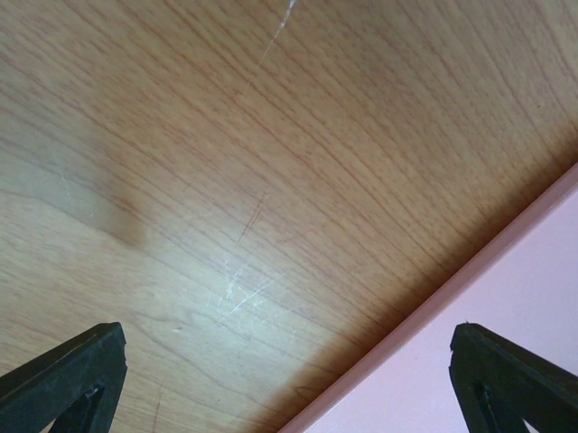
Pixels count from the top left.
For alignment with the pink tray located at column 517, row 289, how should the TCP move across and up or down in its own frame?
108 millimeters right, 28 millimeters down.
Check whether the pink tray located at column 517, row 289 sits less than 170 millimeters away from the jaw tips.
Yep.
